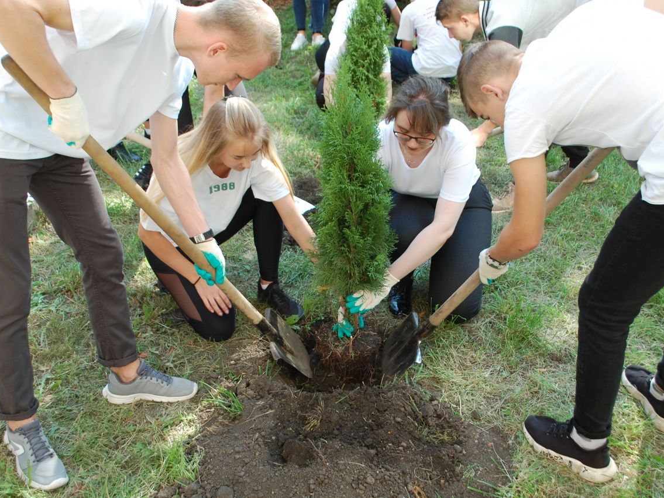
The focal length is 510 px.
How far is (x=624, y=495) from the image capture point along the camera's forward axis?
7.55ft

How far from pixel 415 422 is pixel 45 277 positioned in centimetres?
297

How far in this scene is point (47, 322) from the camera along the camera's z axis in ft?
11.3

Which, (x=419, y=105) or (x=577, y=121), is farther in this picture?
(x=419, y=105)

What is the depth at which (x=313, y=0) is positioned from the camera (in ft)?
28.5

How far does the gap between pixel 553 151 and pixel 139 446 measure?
486cm

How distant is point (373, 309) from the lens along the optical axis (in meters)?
3.54

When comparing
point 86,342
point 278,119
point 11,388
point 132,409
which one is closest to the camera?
point 11,388

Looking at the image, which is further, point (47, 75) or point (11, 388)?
point (11, 388)

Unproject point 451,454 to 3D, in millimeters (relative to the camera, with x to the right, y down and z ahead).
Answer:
(592, 1016, 2497)

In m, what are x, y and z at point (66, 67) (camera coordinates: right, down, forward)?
(-1.05, -0.71, 2.02)

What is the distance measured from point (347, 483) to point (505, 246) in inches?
50.8

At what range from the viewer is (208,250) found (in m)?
2.72

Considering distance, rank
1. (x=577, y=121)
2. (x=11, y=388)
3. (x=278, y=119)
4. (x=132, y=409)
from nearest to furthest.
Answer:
1. (x=577, y=121)
2. (x=11, y=388)
3. (x=132, y=409)
4. (x=278, y=119)

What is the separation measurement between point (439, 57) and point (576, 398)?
17.1ft

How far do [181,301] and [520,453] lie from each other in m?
2.14

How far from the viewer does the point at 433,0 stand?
6640 millimetres

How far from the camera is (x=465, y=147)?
10.0 feet

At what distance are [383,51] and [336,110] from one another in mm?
3097

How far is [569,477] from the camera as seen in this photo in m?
2.39

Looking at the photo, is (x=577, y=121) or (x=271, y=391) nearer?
(x=577, y=121)

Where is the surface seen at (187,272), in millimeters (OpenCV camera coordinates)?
(-874, 145, 3096)

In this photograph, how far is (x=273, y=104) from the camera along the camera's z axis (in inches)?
267
